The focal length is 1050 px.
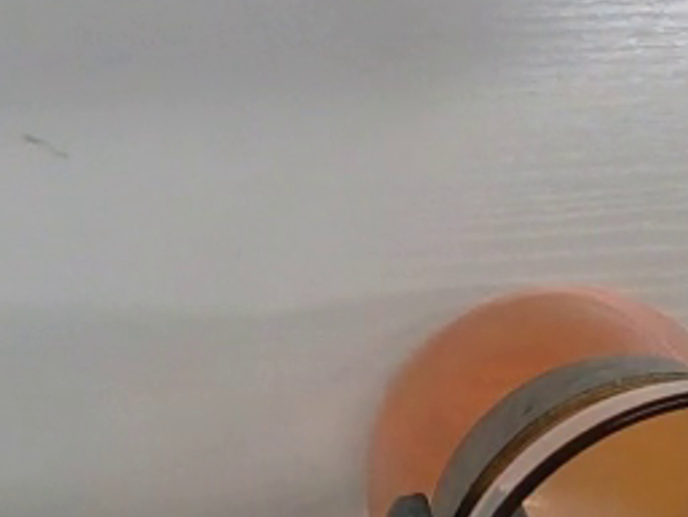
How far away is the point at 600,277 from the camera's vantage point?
0.243 m

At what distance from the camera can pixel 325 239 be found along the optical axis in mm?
248

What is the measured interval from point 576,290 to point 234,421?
3.42 inches

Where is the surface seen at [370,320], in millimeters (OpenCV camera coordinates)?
(7, 15, 247)

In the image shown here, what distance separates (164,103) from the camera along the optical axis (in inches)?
9.84

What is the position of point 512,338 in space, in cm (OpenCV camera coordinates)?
(4.0, 1.9, 24.3)

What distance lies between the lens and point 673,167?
9.49 inches

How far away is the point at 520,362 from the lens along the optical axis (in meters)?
0.243

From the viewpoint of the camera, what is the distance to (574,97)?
243 millimetres

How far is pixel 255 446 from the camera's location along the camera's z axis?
25.0 cm

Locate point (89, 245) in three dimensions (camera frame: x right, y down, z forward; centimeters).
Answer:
(-5.8, -0.2, 25.2)

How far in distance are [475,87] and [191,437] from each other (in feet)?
0.346

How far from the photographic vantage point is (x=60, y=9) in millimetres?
251

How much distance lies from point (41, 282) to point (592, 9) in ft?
0.464

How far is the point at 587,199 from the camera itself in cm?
24.3
